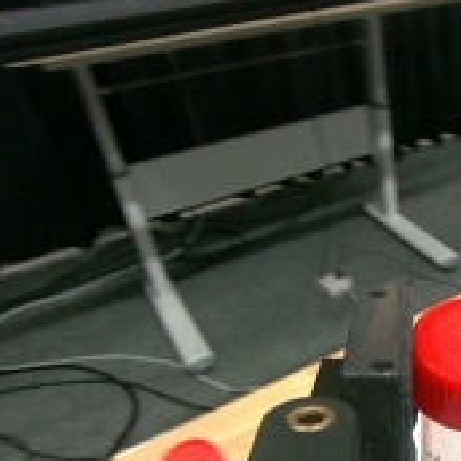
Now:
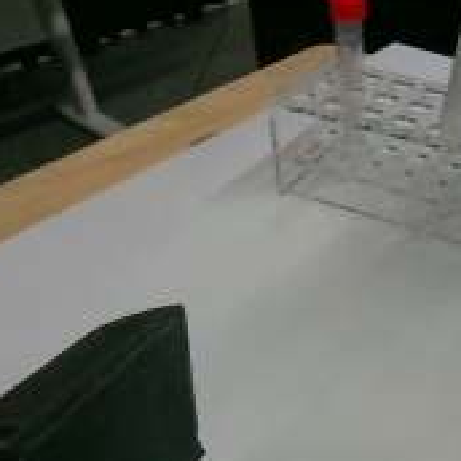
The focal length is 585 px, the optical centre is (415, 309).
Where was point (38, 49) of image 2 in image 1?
[360, 158]
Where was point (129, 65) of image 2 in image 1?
[423, 171]
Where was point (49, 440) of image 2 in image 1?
on the gripper
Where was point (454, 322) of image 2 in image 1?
out of view
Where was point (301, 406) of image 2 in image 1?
out of view
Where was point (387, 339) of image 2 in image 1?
out of view
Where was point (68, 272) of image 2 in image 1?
out of view
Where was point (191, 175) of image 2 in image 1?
out of view
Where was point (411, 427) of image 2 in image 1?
out of view
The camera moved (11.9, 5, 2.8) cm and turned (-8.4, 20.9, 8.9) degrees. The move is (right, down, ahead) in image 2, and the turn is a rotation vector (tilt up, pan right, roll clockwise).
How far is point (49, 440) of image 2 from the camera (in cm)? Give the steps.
Match in image 1: it moves with the camera, so can't triangulate
Depth ≈ 5.7 cm
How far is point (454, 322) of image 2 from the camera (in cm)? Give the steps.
Match in image 1: out of view, so can't triangulate
Depth ≈ 33.2 cm
